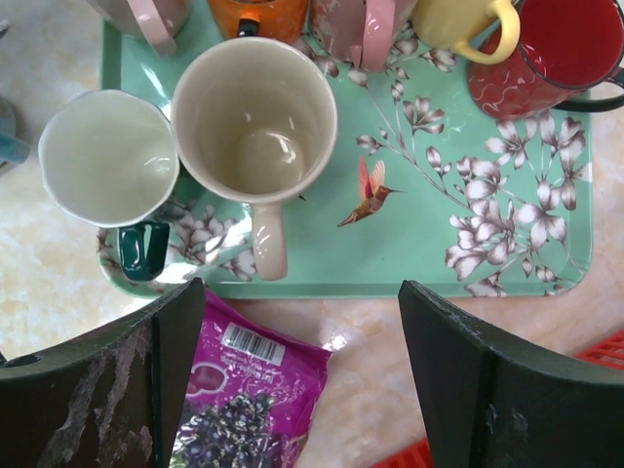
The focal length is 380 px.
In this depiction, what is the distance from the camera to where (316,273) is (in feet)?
1.144

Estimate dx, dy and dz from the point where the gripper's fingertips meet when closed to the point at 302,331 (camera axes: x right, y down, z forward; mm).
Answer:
(-5, 67, 201)

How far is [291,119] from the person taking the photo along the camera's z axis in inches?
11.44

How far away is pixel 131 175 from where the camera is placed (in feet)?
0.888

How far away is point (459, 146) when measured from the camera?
362mm

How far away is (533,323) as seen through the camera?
36.7cm

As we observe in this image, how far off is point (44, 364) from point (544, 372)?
90 millimetres

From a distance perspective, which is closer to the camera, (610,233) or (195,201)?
(195,201)

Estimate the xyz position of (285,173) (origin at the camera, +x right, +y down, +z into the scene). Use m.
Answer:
(-0.024, -0.058, 0.347)

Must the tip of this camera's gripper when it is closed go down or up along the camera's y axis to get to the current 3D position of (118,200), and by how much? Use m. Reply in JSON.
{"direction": "up", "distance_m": 0.044}

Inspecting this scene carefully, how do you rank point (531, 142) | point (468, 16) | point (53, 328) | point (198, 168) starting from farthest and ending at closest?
point (531, 142), point (53, 328), point (468, 16), point (198, 168)

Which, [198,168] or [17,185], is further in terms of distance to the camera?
[17,185]

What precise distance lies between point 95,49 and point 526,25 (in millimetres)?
391

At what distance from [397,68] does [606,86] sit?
0.709ft

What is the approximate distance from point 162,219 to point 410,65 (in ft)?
0.891

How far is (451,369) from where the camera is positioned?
9.7 cm

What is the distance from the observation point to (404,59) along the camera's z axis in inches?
14.19

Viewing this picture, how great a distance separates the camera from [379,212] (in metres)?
0.355

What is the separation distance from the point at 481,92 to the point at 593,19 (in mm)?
90

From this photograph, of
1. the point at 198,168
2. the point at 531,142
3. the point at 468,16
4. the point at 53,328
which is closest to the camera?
the point at 198,168

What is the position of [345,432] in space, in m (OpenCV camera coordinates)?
(0.031, 0.180, 0.351)

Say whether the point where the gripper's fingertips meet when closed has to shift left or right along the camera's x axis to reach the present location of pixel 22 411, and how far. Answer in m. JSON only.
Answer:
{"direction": "left", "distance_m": 0.038}

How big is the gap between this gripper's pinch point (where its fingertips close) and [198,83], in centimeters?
14.0

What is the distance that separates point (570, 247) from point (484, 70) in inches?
7.45

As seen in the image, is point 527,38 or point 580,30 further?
point 527,38

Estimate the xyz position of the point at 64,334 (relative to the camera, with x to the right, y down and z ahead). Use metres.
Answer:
(-0.219, 0.086, 0.334)

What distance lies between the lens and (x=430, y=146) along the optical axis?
0.360 meters
